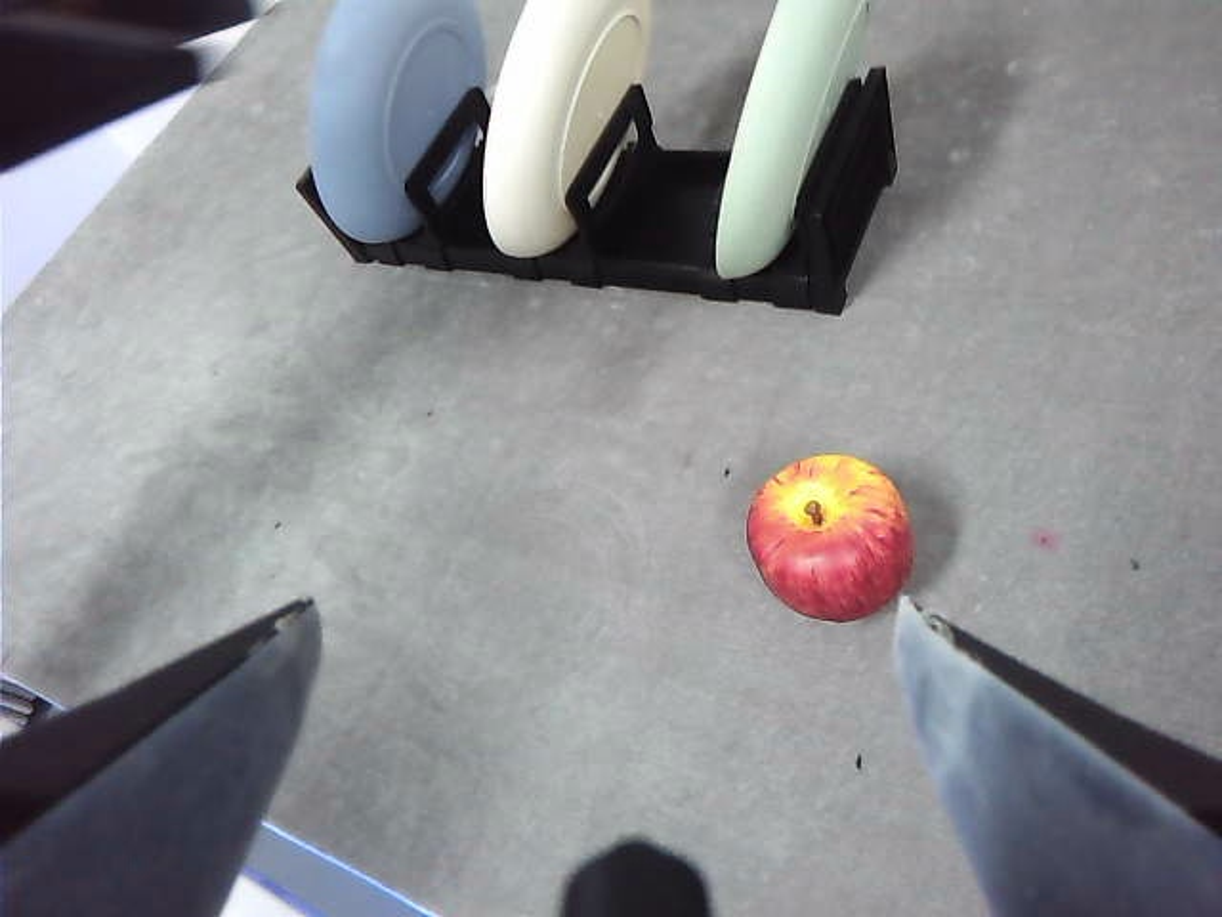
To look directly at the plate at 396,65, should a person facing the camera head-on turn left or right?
Right.
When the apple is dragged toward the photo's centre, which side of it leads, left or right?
Left.
